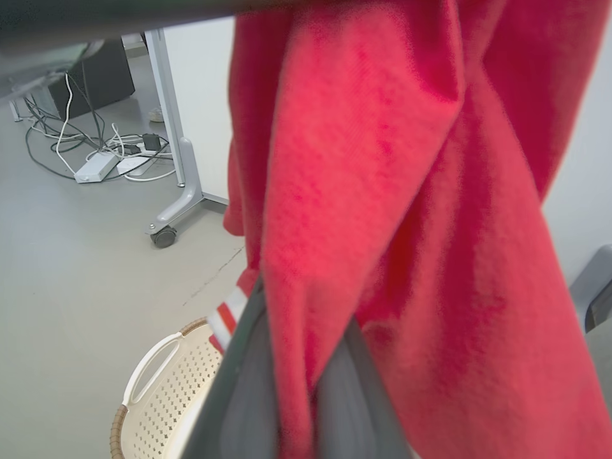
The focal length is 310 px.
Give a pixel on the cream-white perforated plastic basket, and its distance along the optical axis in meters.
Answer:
(162, 382), 0.449 meters

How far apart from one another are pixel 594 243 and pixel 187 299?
81.2 cm

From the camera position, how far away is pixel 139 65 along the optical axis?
235.1 cm

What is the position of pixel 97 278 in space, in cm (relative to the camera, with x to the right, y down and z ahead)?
(-50.6, 11.8, 73.8)

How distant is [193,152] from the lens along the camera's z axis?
834mm

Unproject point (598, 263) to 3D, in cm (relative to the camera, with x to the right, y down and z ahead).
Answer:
(53.8, 6.3, 55.9)

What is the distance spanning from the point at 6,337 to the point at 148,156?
30.69 inches

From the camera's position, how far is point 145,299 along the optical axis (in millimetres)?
696

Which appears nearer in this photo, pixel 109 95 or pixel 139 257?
pixel 139 257

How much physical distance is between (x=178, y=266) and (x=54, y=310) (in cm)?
27.5

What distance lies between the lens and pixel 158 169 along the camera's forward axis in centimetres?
116.6

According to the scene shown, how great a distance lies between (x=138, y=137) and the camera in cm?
139.0

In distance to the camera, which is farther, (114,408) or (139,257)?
(139,257)

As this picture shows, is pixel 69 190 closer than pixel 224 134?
No

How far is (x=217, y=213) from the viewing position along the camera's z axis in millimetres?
961

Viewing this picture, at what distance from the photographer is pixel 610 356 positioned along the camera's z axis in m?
0.342

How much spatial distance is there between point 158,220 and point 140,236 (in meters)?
0.105

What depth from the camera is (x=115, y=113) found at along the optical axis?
1618 millimetres
